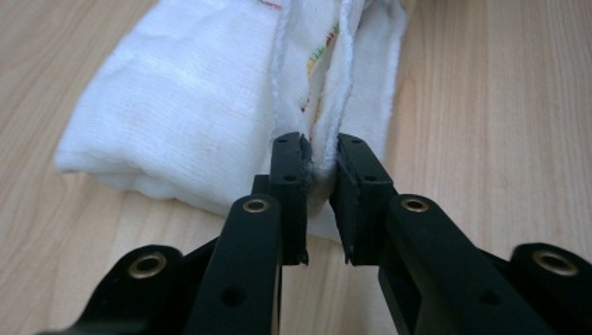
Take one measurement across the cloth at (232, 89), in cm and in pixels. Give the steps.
Physical span ≈ 12.9 cm
Edge pixels: (106, 62), (386, 124)
Span in pixels = sqrt((386 - 106)^2 + (124 - 62)^2) = 287 px
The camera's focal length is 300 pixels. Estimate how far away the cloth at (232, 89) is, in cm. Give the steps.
Depth = focal length * physical span / span in pixels = 300 * 12.9 / 287 = 13.5 cm
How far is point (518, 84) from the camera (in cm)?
15.2
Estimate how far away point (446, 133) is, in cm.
14.3
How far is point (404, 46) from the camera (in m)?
0.167
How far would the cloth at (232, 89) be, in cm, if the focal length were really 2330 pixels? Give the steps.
Depth = focal length * physical span / span in pixels = 2330 * 12.9 / 287 = 104.7 cm
